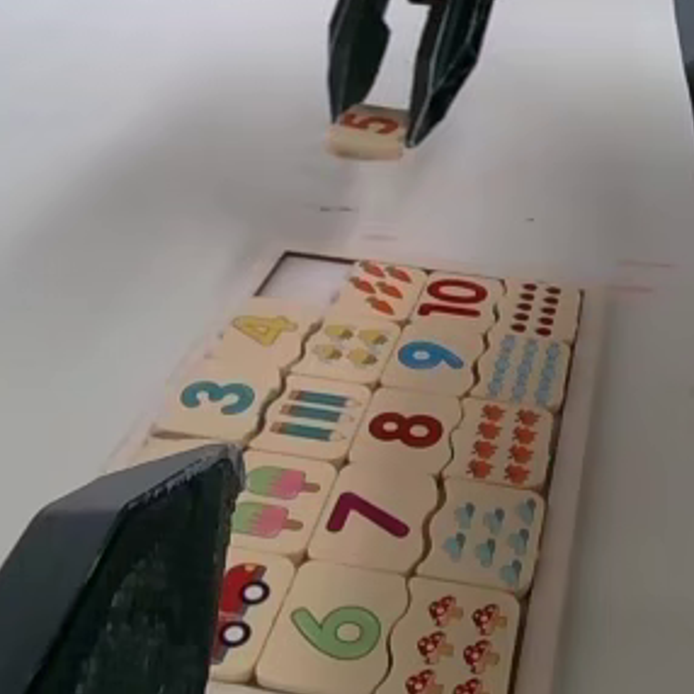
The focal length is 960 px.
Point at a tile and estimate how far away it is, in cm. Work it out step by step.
Pixel: (326, 651)
Endpoints: (280, 616), (387, 648)
Size in pixels = √((387 - 280)² + (648 - 616)²) = 112 px
Real size ≈ 2.6 cm
Depth = focal length × real size / size in pixels = 960 × 2.6 / 112 = 22.3 cm
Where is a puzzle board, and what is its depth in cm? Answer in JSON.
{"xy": [408, 411], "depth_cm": 28.7}
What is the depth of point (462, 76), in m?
0.40
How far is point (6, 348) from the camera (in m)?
0.30
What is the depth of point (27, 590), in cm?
6.6
